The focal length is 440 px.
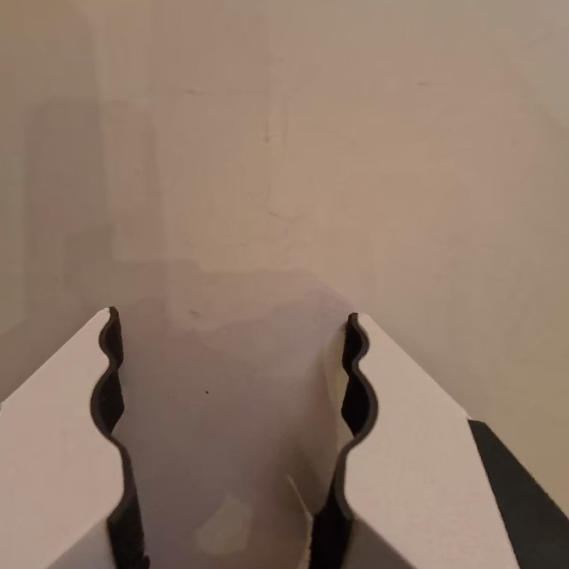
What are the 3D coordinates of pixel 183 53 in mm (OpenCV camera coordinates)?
(-43, -92, 194)

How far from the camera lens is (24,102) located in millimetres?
176

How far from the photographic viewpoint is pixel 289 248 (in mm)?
165

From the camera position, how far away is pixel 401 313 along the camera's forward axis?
0.16m

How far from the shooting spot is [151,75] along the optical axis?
0.19 m

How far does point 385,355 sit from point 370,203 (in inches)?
3.16

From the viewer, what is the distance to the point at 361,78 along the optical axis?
0.652 ft

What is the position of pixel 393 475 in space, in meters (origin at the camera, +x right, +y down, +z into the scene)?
(0.019, 0.034, 0.076)

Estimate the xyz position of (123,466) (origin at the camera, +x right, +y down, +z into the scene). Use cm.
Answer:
(-2.8, 3.2, 7.0)

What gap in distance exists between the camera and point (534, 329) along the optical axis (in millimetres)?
164

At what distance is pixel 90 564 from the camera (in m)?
0.06

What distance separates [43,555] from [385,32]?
8.74 inches

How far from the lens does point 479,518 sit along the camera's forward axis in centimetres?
6.9

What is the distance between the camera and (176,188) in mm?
169
